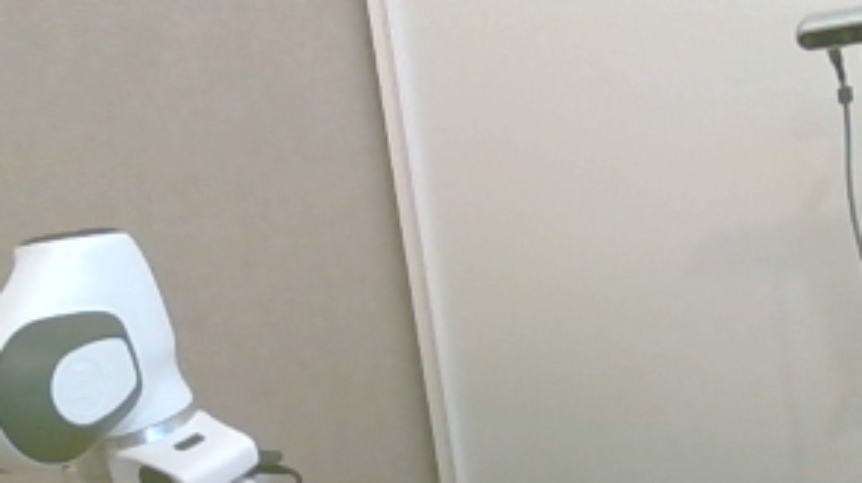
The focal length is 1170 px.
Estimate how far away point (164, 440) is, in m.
0.763
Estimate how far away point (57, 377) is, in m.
0.666
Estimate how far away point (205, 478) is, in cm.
73.7
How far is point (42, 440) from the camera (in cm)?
66.3
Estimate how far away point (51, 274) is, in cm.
70.9
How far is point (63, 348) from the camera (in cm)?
66.9
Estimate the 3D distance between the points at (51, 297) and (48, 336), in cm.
3.8
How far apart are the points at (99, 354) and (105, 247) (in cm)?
7.9
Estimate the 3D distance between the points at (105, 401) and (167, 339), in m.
0.085
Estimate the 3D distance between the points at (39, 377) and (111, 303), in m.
0.087
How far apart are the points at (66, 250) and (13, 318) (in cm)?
6.4
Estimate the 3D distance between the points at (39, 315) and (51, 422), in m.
0.066
